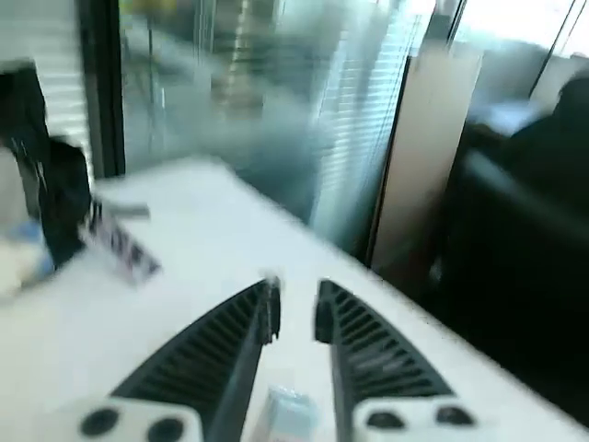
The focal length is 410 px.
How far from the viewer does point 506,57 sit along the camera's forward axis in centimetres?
149.6

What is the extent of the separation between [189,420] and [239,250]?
52.4cm

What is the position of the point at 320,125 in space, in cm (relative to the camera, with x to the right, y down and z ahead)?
(4.2, -23.6, 102.5)

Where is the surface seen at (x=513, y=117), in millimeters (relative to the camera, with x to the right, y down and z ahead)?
(782, -388, 1557)

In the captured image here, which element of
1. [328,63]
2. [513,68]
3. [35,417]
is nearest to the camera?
[35,417]

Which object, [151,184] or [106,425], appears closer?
[106,425]

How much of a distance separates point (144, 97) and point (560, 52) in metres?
1.79

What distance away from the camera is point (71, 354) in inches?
16.18

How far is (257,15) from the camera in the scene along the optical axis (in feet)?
2.49

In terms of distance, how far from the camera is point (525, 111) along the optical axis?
1.66m

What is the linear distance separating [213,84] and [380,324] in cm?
74.6

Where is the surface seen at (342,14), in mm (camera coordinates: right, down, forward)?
(84, -444, 894)

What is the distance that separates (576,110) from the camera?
635 millimetres

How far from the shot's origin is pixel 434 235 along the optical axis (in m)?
1.57

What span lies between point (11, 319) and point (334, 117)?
81.0cm

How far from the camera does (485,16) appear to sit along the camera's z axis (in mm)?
1256

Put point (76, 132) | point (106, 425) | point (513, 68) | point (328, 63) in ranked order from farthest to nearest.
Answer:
1. point (513, 68)
2. point (328, 63)
3. point (76, 132)
4. point (106, 425)

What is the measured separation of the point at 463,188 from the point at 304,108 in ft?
1.54

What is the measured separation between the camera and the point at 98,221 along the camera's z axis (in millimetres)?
520

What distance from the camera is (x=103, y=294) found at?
48.2cm

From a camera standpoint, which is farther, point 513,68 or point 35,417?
point 513,68

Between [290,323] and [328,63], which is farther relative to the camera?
[328,63]

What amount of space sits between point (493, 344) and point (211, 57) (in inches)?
27.33
